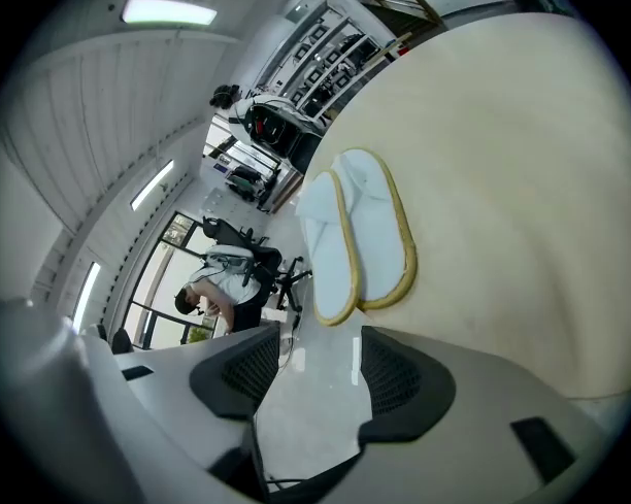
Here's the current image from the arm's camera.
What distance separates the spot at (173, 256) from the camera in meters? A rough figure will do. 3.2
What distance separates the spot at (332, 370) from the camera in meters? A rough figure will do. 0.9
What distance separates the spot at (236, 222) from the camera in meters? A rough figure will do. 4.0
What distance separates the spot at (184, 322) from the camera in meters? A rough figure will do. 2.9
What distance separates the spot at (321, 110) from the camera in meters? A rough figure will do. 2.2
